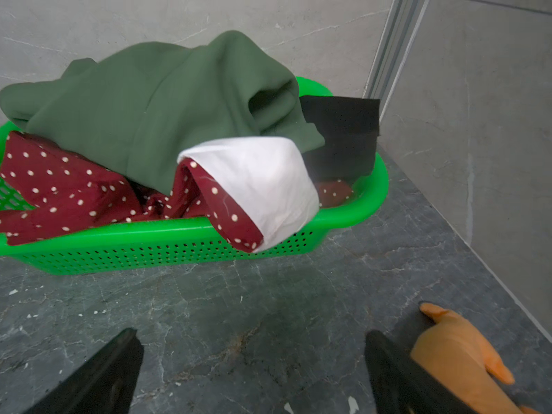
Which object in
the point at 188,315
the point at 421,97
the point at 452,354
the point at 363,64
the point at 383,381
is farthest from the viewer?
the point at 363,64

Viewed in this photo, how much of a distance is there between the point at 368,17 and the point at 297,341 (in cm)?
44.7

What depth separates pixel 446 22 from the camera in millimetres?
343

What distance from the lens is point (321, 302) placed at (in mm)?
227

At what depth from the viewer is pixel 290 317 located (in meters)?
0.215

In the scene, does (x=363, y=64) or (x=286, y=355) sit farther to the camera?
(x=363, y=64)

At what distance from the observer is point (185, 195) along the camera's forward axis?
5.96 inches

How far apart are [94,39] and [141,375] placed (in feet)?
1.333

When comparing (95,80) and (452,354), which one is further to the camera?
(452,354)

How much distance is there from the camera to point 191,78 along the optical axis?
0.520ft

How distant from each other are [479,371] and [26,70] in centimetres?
59.8

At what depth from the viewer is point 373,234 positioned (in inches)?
11.30

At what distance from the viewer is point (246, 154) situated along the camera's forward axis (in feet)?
0.418

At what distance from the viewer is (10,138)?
0.488 ft

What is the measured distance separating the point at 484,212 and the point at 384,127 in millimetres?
221

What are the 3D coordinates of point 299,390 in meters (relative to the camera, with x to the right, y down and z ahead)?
(0.017, 0.131, 0.180)

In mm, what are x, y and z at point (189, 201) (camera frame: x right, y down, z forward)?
(-62, -4, 159)
